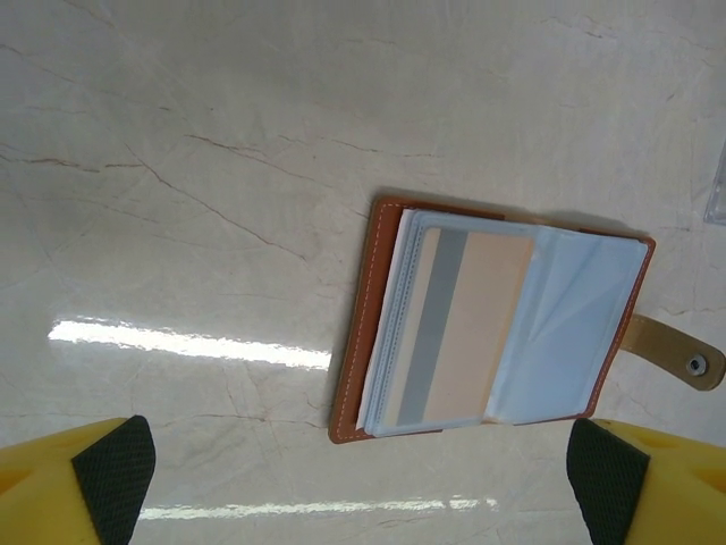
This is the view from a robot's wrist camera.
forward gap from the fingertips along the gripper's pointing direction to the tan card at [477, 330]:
9.0 centimetres
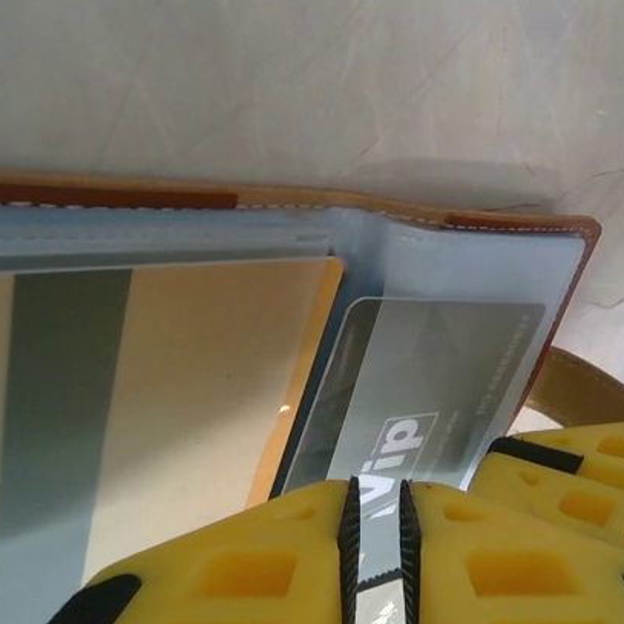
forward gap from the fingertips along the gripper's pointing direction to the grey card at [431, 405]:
3.7 centimetres
